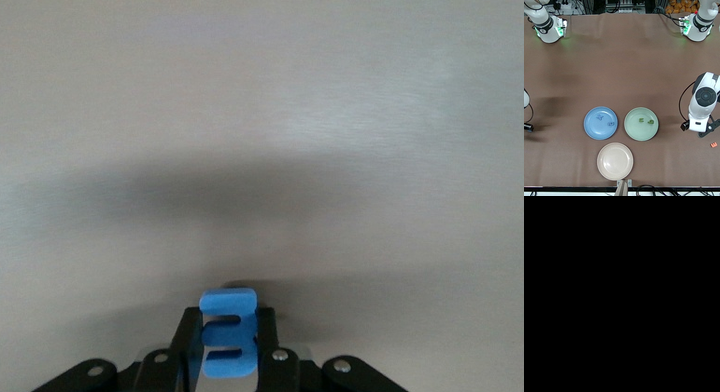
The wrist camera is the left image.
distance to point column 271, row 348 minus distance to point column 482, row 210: -2.9 cm.
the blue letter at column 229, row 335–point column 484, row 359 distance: 10.9 cm.
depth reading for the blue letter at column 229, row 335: 14.4 cm.
